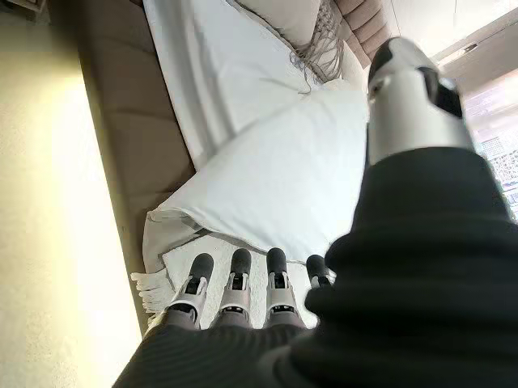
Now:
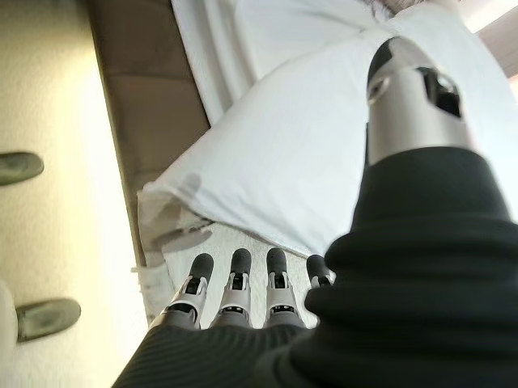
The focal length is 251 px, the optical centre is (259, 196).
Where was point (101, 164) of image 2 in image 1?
[77, 185]
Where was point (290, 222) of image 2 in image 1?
[268, 232]
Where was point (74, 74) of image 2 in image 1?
[50, 99]
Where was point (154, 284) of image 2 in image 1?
[154, 287]
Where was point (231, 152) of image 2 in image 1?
[226, 182]
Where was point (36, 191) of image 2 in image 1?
[11, 209]
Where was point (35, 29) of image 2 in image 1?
[12, 52]
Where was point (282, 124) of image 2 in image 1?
[260, 164]
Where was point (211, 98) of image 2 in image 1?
[192, 135]
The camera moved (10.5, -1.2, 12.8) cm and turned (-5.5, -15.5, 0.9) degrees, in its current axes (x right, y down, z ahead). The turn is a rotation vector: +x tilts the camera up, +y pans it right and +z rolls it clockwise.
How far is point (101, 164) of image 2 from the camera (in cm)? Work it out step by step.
Match in image 1: (77, 185)
Lens distortion: small
With the camera's turn undone = (77, 185) rotated by (5.5, 15.5, -0.9) degrees = (164, 166)
Parallax in x = 164 - 101 = 63 px
Pixels from centre = 164 - 259 = -95 px
Depth = (focal length * move right - pixels from centre * move ahead) / parallax = (251 * 10.5 - (-95) * 12.8) / 63 = (2635.5 - (-1216)) / 63 = 3851.5 / 63 = 61.1 cm
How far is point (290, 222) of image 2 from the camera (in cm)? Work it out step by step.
Match in image 1: (268, 232)
Lens distortion: small
With the camera's turn undone = (268, 232) rotated by (5.5, 15.5, -0.9) degrees = (338, 208)
Parallax in x = 338 - 290 = 48 px
Pixels from centre = 338 - 259 = 79 px
Depth = (focal length * move right - pixels from centre * move ahead) / parallax = (251 * 10.5 - 79 * 12.8) / 48 = (2635.5 - 1011.2) / 48 = 1624.3 / 48 = 33.8 cm
